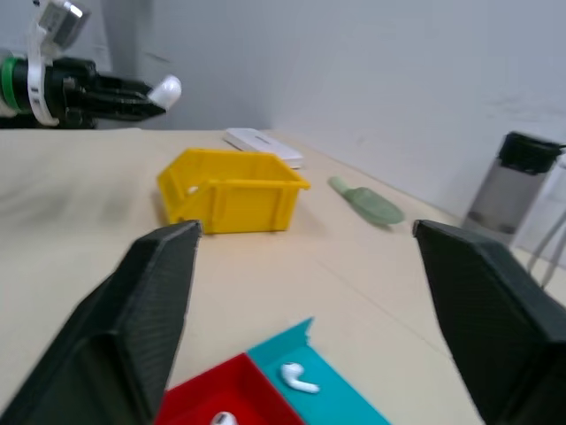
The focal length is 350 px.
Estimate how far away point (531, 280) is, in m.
0.065
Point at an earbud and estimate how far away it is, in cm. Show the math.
Location: (292, 371)
Endpoints: (285, 364), (308, 392)
Span in pixels = sqrt((308 - 285)**2 + (392 - 364)**2) = 36 px
Actual span ~ 2.8 cm
Distance = focal length * actual span / span in pixels = 350 * 2.8 / 36 = 27.2 cm
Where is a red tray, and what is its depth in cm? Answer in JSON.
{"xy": [234, 387], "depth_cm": 25.8}
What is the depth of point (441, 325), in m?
0.085
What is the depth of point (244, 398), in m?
0.254
